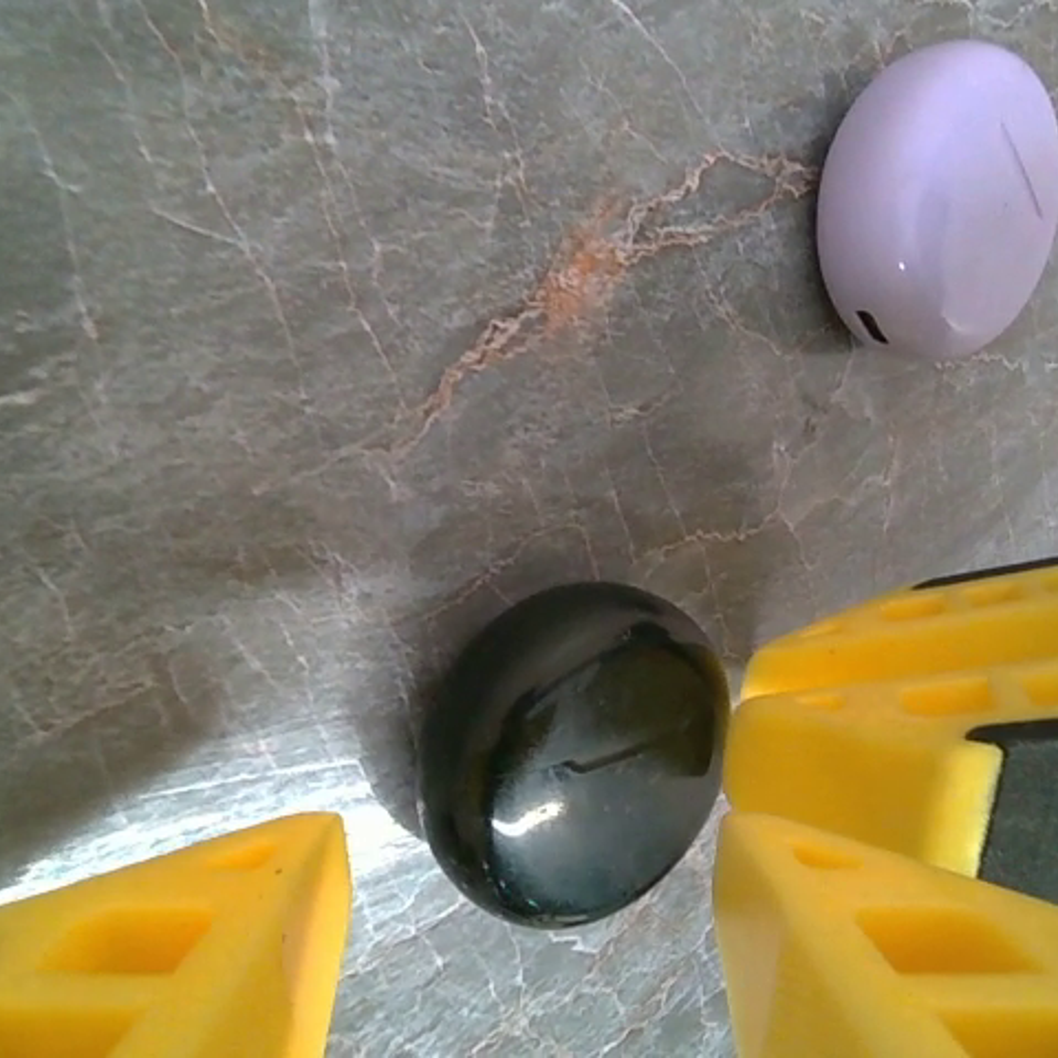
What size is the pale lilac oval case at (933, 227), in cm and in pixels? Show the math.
Real size ≈ 4.6 cm
Opposite edges: (906, 351), (974, 43)
Apparent size = √((974 - 906)² + (351 - 43)²) = 315 px
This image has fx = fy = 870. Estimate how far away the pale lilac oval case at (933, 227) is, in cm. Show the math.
Distance from the camera = focal length × real size / apparent size = 870 × 4.6 / 315 = 12.7 cm
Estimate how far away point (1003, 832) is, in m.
0.090
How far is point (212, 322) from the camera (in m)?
0.094
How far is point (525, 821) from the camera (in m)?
0.108
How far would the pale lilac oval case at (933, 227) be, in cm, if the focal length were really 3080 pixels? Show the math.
Distance from the camera = focal length × real size / apparent size = 3080 × 4.6 / 315 = 45.0 cm
